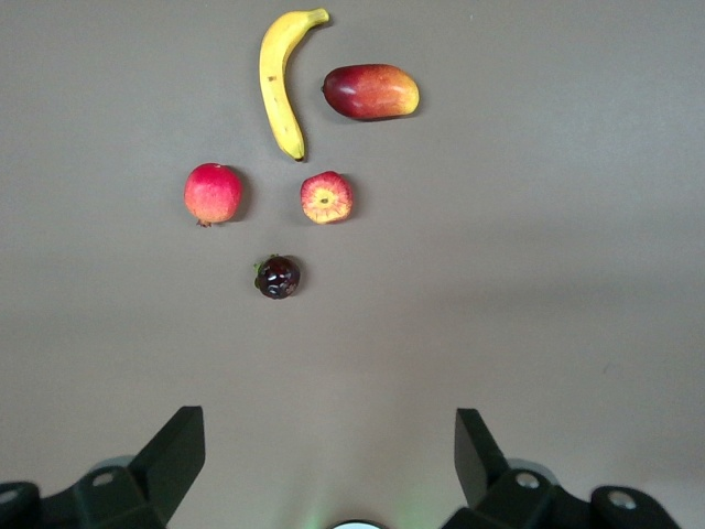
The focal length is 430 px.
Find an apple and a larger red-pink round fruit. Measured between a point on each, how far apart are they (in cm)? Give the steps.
Apple: pixel (327, 197), depth ≈ 54.9 cm
Larger red-pink round fruit: pixel (212, 193), depth ≈ 55.0 cm
Offset in the image plane ≈ 15.0 cm
Depth offset = 55.0 - 54.9 = 0.1 cm
Distance = √(offset in the image plane² + depth offset²) = √(15.0² + 0.1²) = 15.0 cm
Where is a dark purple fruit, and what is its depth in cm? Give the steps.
Pixel: (277, 277)
Edges: (258, 272), (298, 283)
Span in pixels = √((298 - 258)² + (283 - 272)²) = 41 px
Actual span ≈ 5.8 cm
Depth = focal length × actual span / span in pixels = 430 × 5.8 / 41 = 60.8 cm
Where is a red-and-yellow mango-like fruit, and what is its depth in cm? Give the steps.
Pixel: (371, 90)
Edges: (324, 96), (418, 88)
Span in pixels = √((418 - 324)² + (96 - 88)²) = 94 px
Actual span ≈ 11.8 cm
Depth = focal length × actual span / span in pixels = 430 × 11.8 / 94 = 54.0 cm
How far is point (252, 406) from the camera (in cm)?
68.3
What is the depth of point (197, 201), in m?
0.551
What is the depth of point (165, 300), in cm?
65.7
